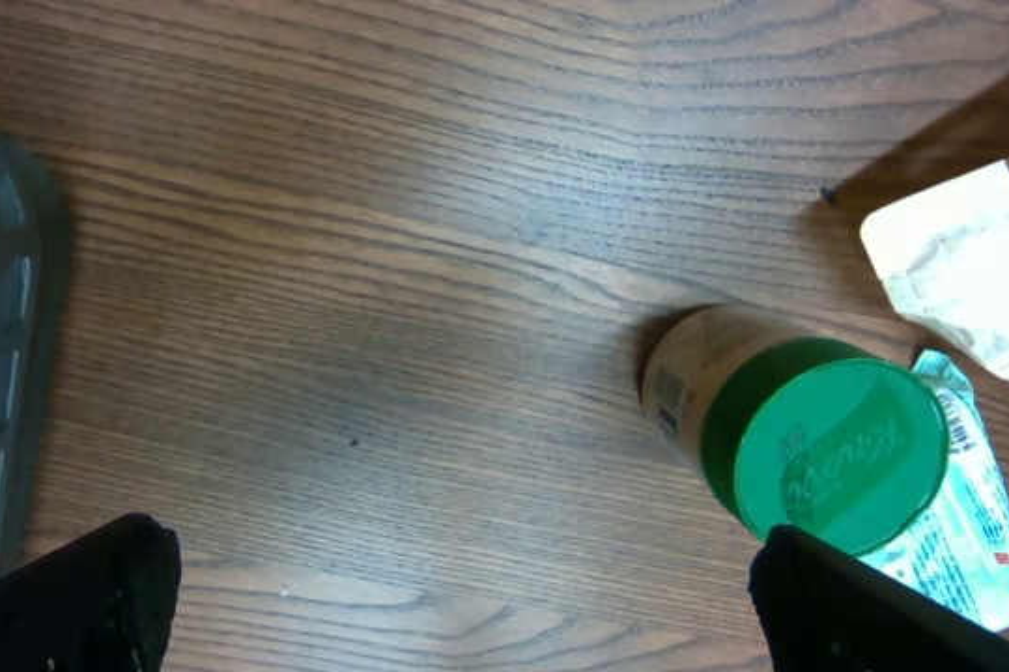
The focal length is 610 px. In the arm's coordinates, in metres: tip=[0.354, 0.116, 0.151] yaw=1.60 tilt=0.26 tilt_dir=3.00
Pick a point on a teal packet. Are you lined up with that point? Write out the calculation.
Teal packet: at (957, 559)
Spot straight below the gripper: (441, 342)
Error right in the image ≈ 0.213 m
Error up in the image ≈ -0.086 m
Image right, in the arm's axes = (cos(yaw), sin(yaw)) = (cos(1.60), sin(1.60)) = (-0.029, 1.000)
Image up, in the arm's axes = (-sin(yaw), cos(yaw)) = (-1.000, -0.029)
Move = error right × image right + error up × image up = 0.213 × (-0.029, 1.000) + (-0.086) × (-1.000, -0.029) = (0.080, 0.215) m
Goal = tip + move = (0.354, 0.116) + (0.080, 0.215) = (0.434, 0.331) m
Distance to move = √(0.080² + 0.215²) = 0.229 m
Lined up (within 0.02 m)? 0.229 ≥ 0.02, so no
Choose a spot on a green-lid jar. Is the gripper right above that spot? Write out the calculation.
Green-lid jar: at (804, 422)
Spot straight below the gripper: (441, 342)
Error right in the image ≈ 0.104 m
Error up in the image ≈ -0.006 m
Image right, in the arm's axes = (cos(yaw), sin(yaw)) = (cos(1.60), sin(1.60)) = (-0.029, 1.000)
Image up, in the arm's axes = (-sin(yaw), cos(yaw)) = (-1.000, -0.029)
Move = error right × image right + error up × image up = 0.104 × (-0.029, 1.000) + (-0.006) × (-1.000, -0.029) = (0.003, 0.104) m
Goal = tip + move = (0.354, 0.116) + (0.003, 0.104) = (0.357, 0.220) m
Distance to move = √(0.003² + 0.104²) = 0.104 m
Lined up (within 0.02 m)? 0.104 ≥ 0.02, so no
